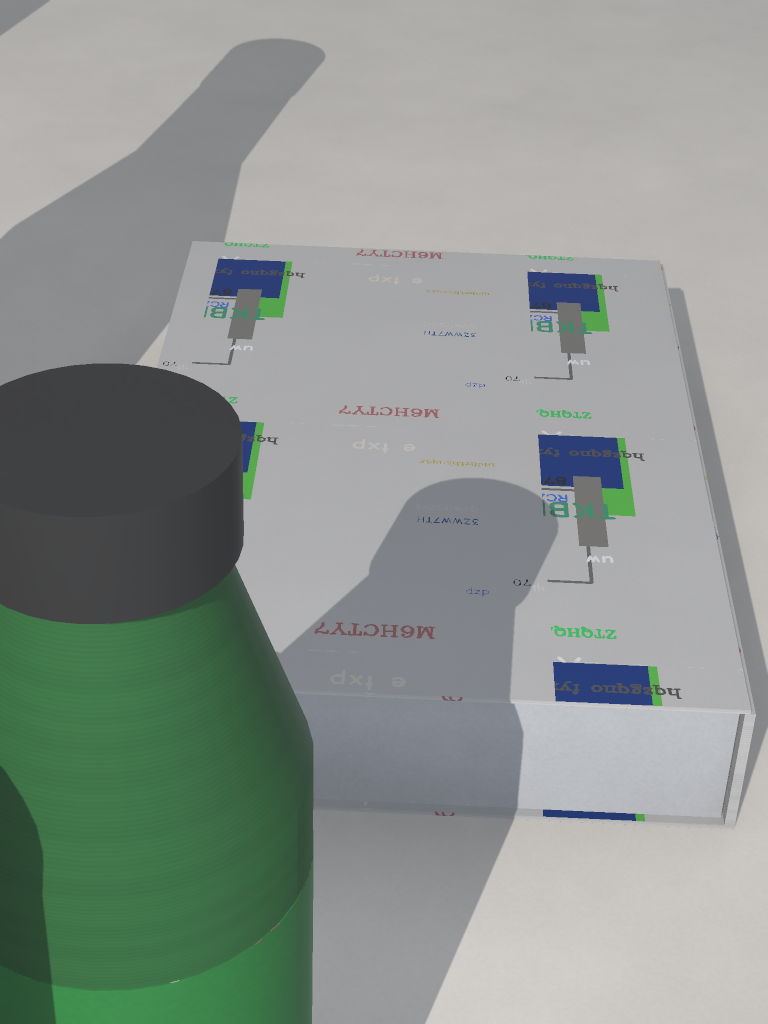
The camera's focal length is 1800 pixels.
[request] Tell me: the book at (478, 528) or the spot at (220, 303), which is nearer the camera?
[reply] book at (478, 528)
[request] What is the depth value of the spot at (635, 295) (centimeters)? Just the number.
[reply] 46.4
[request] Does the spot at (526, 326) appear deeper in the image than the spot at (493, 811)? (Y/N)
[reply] Y
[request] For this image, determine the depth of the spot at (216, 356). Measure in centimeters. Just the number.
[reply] 43.1
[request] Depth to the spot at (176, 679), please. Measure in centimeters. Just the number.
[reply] 18.7
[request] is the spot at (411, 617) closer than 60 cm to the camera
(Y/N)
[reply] Y
